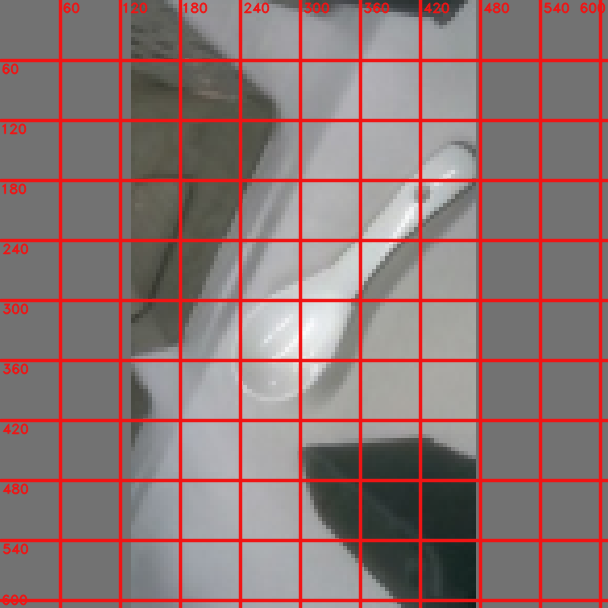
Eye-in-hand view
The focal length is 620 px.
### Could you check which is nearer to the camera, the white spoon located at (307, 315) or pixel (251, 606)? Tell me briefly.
Closer: the white spoon located at (307, 315)

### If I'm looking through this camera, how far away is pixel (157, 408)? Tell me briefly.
About 36.5 centimetres from the camera.

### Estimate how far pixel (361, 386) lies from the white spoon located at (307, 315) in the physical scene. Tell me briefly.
About 3.7 centimetres.

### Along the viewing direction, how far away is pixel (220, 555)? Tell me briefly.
Depth: 33.7 centimetres.

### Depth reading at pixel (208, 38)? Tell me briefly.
Somewhere near 29.0 centimetres.

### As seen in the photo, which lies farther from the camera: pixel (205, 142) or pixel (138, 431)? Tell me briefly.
Looks like pixel (138, 431).

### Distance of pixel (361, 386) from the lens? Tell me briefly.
Approximately 24.9 centimetres.

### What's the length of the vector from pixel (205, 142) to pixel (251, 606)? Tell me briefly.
About 23.5 centimetres, straight-line.

